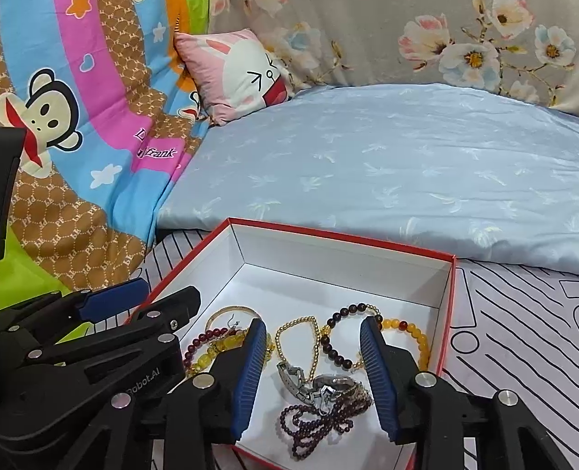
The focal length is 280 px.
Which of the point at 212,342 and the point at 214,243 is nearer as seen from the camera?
the point at 212,342

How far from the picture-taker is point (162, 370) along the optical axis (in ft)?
0.289

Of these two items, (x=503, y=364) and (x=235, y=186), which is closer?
(x=503, y=364)

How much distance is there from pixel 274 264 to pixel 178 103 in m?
0.616

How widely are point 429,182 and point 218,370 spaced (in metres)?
0.361

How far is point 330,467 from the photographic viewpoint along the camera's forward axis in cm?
14.3

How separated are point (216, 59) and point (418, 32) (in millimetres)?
645

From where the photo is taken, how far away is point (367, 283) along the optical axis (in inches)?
10.10

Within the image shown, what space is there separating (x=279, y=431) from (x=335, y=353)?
0.252 feet

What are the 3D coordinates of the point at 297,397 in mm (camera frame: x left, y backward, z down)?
(-4, -191, 122)

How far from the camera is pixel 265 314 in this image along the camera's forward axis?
268mm

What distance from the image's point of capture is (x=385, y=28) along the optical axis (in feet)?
2.376

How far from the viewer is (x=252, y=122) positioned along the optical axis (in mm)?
734

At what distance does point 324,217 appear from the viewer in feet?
1.045

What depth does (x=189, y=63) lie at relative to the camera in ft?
2.389

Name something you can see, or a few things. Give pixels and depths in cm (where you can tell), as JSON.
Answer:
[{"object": "striped mat", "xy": [554, 361]}, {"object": "purple bead string", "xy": [315, 426]}, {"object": "silver watch", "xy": [329, 387], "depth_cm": 18.7}, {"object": "gold chain", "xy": [295, 338]}]

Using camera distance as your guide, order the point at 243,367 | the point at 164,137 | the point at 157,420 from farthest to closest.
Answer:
the point at 164,137 → the point at 243,367 → the point at 157,420

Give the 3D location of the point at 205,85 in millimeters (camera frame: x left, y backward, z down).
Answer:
(260, -753, -453)
